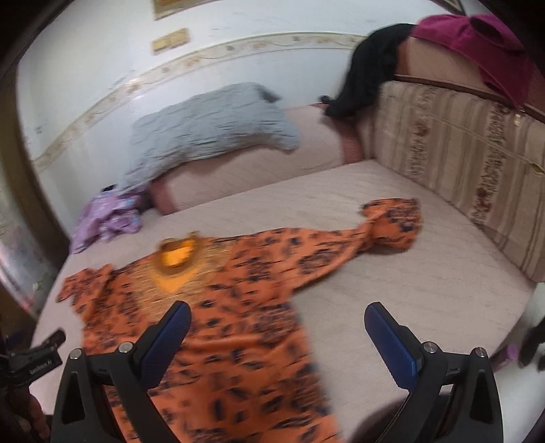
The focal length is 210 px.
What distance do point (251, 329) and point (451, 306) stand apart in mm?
313

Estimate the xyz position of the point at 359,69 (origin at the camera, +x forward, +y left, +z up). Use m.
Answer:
(0.507, -0.286, 0.589)

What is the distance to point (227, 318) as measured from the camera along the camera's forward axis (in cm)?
30.8

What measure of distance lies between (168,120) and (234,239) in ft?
1.782

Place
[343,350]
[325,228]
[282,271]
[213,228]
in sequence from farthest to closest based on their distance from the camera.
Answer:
[213,228] → [325,228] → [282,271] → [343,350]

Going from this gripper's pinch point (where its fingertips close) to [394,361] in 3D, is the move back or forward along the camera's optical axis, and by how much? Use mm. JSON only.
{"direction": "back", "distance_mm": 59}

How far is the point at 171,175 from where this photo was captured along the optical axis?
63.3cm

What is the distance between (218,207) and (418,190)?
61.2 cm

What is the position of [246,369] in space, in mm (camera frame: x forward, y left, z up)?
(227, 39, -166)

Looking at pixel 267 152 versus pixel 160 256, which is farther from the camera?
pixel 267 152

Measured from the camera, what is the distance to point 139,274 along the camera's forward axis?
16.77 inches

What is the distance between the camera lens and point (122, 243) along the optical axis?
0.552 meters

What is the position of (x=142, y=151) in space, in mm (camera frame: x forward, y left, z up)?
(548, 445, 288)

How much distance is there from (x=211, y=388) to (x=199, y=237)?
35.0 cm

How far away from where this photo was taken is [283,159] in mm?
668

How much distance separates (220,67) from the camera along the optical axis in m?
0.667

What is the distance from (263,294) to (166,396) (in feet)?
0.728

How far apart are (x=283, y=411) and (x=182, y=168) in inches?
27.74

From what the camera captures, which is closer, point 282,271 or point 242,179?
point 282,271

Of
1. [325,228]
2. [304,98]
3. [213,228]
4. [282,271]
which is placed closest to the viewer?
[282,271]

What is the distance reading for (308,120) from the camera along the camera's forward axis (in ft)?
2.184

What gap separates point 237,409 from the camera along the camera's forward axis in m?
0.187

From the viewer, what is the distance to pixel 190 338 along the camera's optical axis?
0.825 ft

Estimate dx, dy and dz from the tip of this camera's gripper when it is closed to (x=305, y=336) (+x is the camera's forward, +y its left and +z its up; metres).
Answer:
(0.130, -0.037, -0.095)

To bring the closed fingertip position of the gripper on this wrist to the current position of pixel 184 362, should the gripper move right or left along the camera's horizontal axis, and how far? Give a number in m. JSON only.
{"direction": "left", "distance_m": 0.132}

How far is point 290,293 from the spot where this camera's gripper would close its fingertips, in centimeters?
17.0
